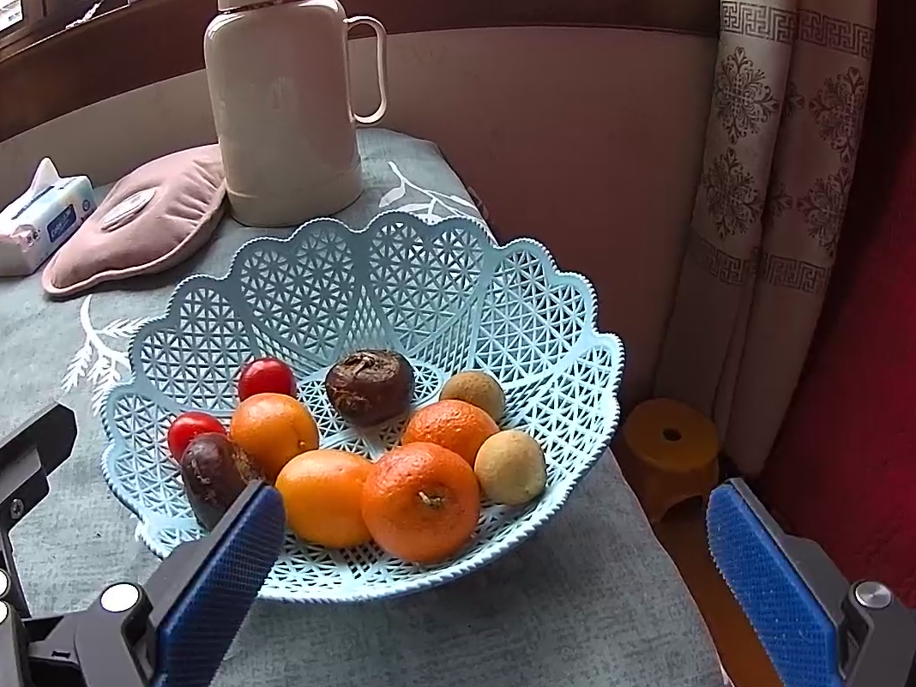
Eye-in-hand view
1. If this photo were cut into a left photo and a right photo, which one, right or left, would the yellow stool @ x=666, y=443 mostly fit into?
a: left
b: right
b: right
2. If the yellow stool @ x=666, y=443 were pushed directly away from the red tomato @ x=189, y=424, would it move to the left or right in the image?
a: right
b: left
a: right
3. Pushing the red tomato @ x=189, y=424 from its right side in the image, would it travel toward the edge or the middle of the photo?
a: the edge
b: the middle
a: the edge
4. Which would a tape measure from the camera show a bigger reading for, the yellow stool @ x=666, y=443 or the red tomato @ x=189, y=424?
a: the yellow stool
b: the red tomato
a: the yellow stool
